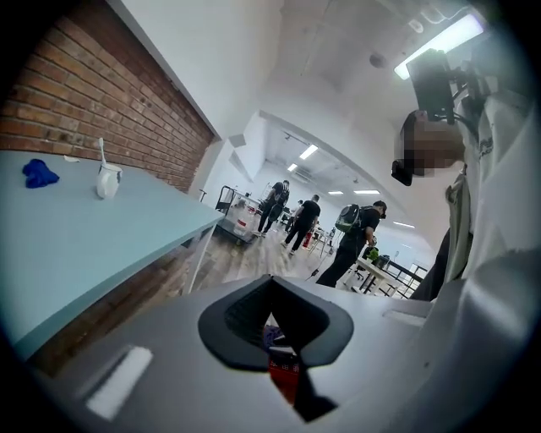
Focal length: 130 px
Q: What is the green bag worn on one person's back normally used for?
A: Carrying belongings.
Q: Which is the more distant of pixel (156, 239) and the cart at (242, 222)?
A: cart at (242, 222)
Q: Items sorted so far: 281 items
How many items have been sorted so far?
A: So far, 281 items have been sorted.
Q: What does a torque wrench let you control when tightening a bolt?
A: It lets you control how much turning force is applied to the bolt.
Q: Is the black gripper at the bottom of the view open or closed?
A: It looks open.
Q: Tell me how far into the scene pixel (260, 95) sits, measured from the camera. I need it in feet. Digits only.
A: 5.2
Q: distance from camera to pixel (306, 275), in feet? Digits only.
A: 7.5
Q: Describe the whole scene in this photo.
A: This is a wide-angle view of a bright indoor workspace with white walls, ceiling lights and a brick wall on the left. A pale blue-green table holds a blue item and a white object, while several people in dark clothing stand further back. A black gripper is visible at the bottom, and another person is close by on the right.
